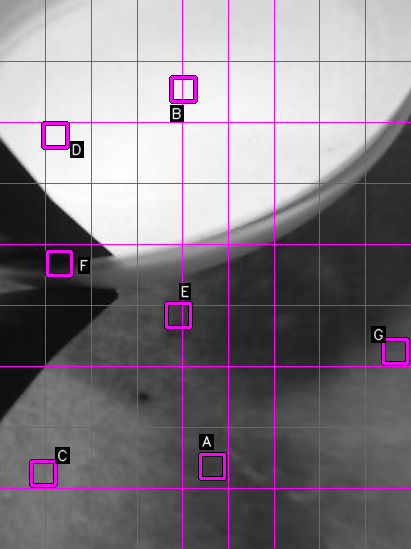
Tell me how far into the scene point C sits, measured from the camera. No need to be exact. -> about 14 centimetres
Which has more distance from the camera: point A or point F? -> point A
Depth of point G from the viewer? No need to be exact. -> about 14 centimetres
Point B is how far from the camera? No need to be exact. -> about 17 centimetres
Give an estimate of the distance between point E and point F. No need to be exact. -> about 7 centimetres
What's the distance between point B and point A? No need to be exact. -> about 14 centimetres
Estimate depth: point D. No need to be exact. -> about 17 centimetres
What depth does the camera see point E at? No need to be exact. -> about 16 centimetres
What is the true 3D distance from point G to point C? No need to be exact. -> about 12 centimetres
